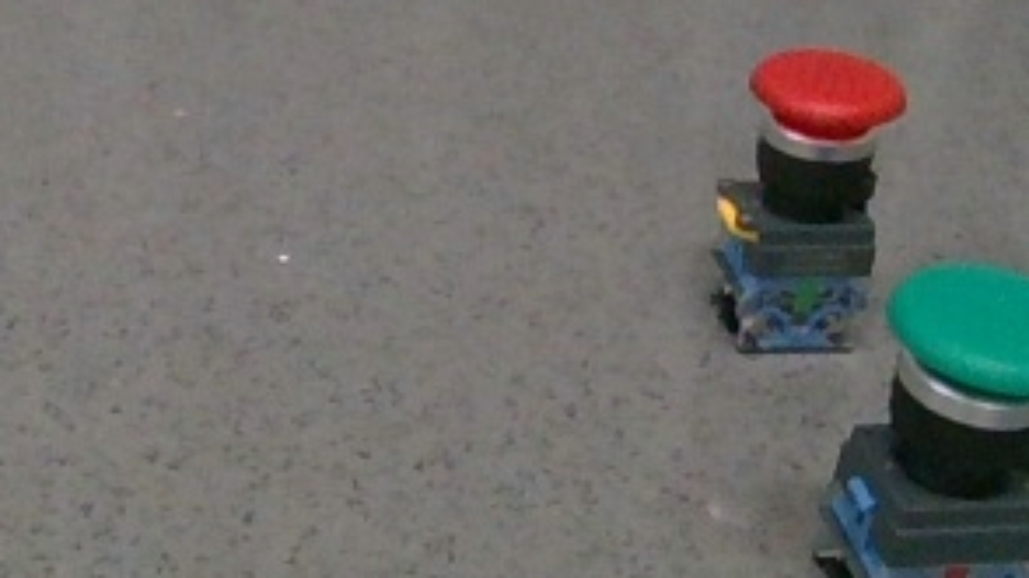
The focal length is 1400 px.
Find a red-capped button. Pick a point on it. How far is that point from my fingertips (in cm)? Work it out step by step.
Where the fingertips would meet: at (462, 460), depth ≈ 10.2 cm
Red-capped button: at (824, 96), depth ≈ 35.2 cm
Forward = object depth - fingertip depth = 35.2 - 10.2 = 25.0 cm
Right of the fingertips ≈ 11.7 cm
Down from the fingertips ≈ -4.6 cm
Straight-line distance = sqrt(forward^2 + right^2 + down^2) = sqrt(25.0^2 + 11.7^2 + (-4.6)^2) = 28.0 cm
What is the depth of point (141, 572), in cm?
30.8
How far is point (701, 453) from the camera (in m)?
0.345
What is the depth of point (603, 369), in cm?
37.6
